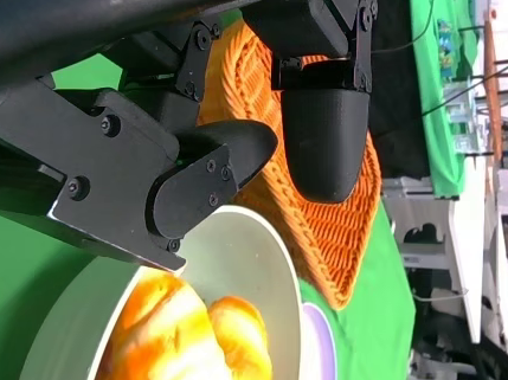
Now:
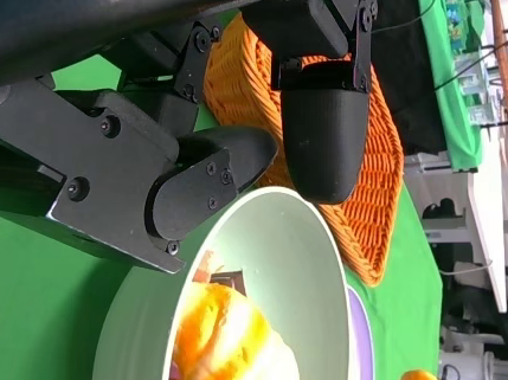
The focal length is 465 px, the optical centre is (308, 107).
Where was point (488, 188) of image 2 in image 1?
[469, 217]
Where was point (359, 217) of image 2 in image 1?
[331, 238]
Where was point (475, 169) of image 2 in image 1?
[457, 197]
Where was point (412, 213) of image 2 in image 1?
[389, 237]
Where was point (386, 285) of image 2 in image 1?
[354, 309]
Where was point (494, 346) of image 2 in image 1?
[467, 376]
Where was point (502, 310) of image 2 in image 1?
[475, 341]
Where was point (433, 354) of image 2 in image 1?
out of view
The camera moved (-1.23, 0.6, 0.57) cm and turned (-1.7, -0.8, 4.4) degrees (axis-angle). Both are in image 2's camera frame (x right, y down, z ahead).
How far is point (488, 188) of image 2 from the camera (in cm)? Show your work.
Same point in image 1: (469, 217)
Lens distortion: small
Corrected for the turn = (469, 217) rotated by (1.7, 0.8, -4.4) degrees = (483, 190)
Shift in x = 483 - 488 = -5 px, too small to triangulate
Depth by eye: about 144.5 cm
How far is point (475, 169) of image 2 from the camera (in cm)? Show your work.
Same point in image 1: (457, 197)
Lens distortion: small
Corrected for the turn = (457, 197) rotated by (1.7, 0.8, -4.4) degrees = (469, 171)
Shift in x = 469 - 475 = -6 px, too small to triangulate
Depth by eye: about 113.4 cm
